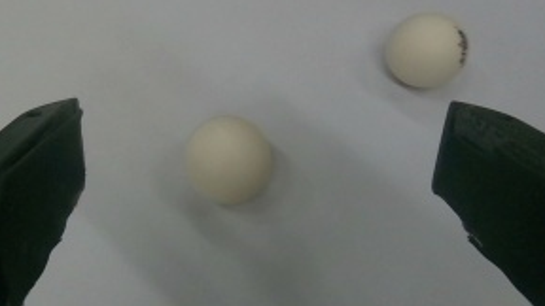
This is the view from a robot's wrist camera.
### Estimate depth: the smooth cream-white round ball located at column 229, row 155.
It's roughly 17 centimetres from the lens.

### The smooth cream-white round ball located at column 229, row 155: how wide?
Probably around 4 centimetres.

